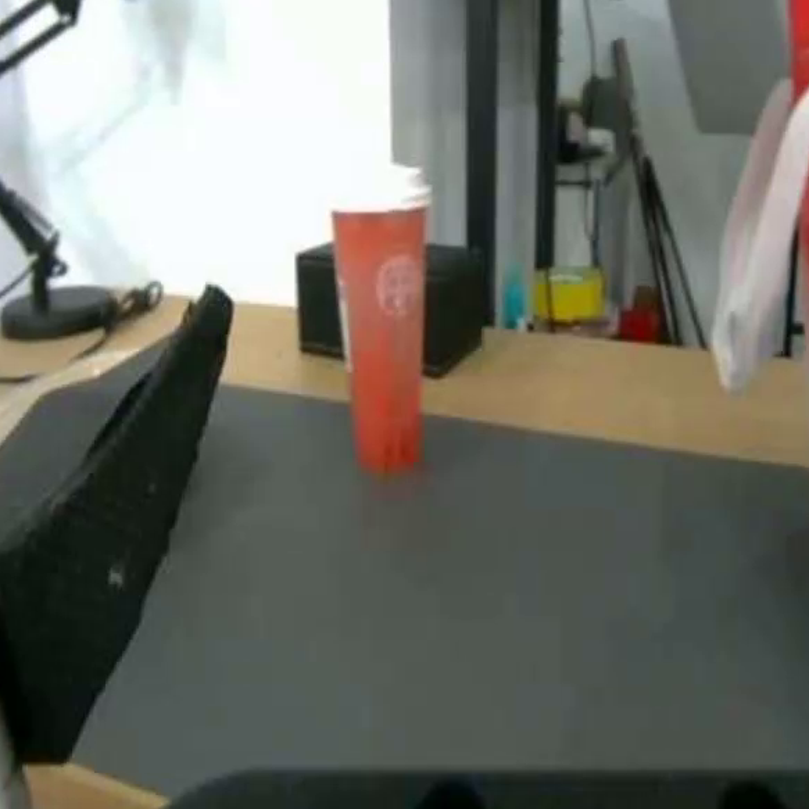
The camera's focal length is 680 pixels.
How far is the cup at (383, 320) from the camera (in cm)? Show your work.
Physical size ≈ 6.8 cm
Edges: (341, 319), (424, 322)
Size in pixels = √((424 - 341)² + (322 - 319)²) = 83 px
Distance = focal length × physical size / size in pixels = 680 × 6.8 / 83 = 55.7 cm
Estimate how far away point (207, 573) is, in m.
0.447
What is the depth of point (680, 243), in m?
2.865
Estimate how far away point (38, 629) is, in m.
0.071
